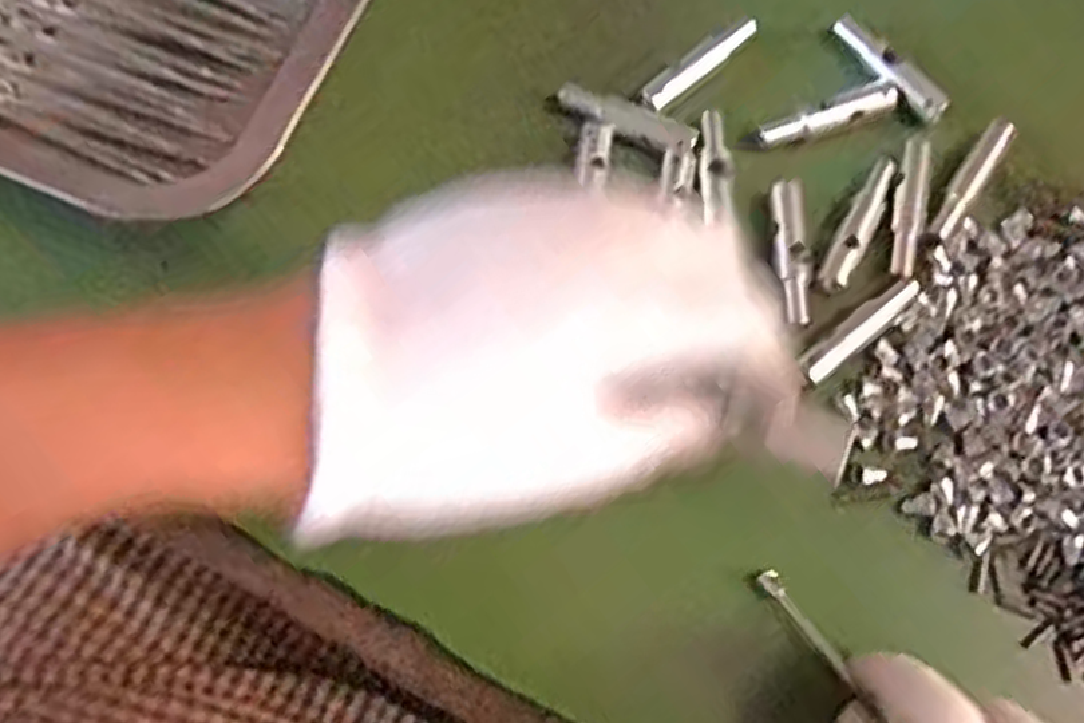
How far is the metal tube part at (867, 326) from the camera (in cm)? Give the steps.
Edge pixels: (805, 375), (917, 281)
Actual span ≈ 4.9 cm
Span in the image = √((917 - 805)² + (375 - 281)²) = 146 px
Focal length ≈ 970 px
Distance from the camera = focal length · actual span / span in the image = 970 · 4.9 / 146 = 32.6 cm
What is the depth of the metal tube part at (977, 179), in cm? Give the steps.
Edge pixels: (1006, 120), (933, 237)
Actual span ≈ 4.8 cm
Span in the image = √((1006 - 933)² + (237 - 120)²) = 138 px
Distance from the camera = focal length · actual span / span in the image = 970 · 4.8 / 138 = 33.7 cm
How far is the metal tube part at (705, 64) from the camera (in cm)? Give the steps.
Edge pixels: (643, 104), (755, 21)
Actual span ≈ 5.1 cm
Span in the image = √((755 - 643)² + (104 - 21)²) = 139 px
Distance from the camera = focal length · actual span / span in the image = 970 · 5.1 / 139 = 35.6 cm
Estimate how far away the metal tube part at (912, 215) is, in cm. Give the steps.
Edge pixels: (920, 135), (899, 277)
Actual span ≈ 4.9 cm
Span in the image = √((920 - 899)² + (277 - 135)²) = 144 px
Distance from the camera = focal length · actual span / span in the image = 970 · 4.9 / 144 = 33.0 cm
